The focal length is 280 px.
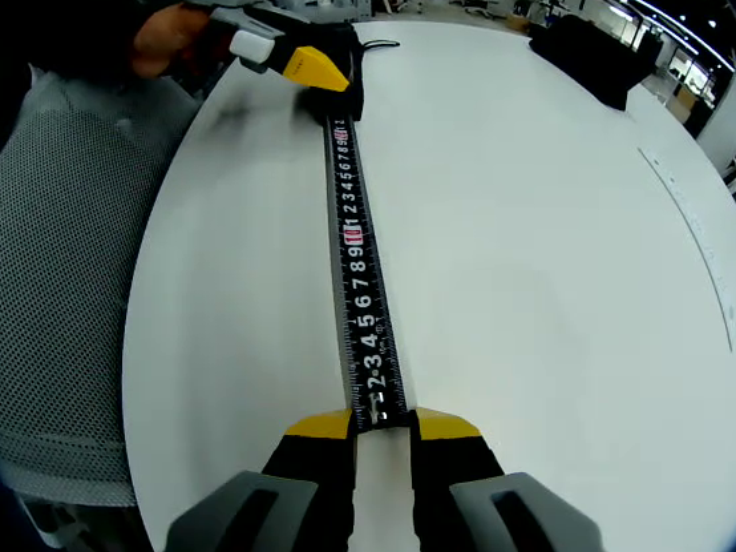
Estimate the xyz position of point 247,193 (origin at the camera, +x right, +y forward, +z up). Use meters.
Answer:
(-0.090, 0.191, 0.061)

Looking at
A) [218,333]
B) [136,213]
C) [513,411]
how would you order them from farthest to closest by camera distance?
1. [136,213]
2. [218,333]
3. [513,411]

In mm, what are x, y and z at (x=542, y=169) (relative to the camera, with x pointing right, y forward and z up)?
(146, 192, 90)

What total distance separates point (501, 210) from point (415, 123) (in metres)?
0.112

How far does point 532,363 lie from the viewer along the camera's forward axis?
0.425 ft

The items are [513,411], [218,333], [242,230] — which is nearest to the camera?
[513,411]

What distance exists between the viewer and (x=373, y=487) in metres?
0.108

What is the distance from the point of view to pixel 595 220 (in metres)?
0.169

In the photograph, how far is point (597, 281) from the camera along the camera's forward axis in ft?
0.483

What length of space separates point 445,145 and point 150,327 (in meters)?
0.259

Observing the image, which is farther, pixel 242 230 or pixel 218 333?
pixel 242 230

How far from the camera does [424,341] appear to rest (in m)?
0.139

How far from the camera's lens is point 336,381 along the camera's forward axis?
5.23 inches

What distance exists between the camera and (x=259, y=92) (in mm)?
269

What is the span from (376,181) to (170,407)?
201mm

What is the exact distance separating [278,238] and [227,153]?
121 millimetres

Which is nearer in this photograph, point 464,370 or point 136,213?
point 464,370

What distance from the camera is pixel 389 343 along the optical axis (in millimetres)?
130

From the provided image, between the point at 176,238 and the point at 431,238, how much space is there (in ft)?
0.608

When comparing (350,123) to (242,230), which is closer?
(242,230)

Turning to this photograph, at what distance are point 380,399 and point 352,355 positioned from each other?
24mm

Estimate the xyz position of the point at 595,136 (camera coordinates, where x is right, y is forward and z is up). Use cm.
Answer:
(27.1, 22.2, 16.8)

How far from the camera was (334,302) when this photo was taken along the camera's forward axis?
150 mm
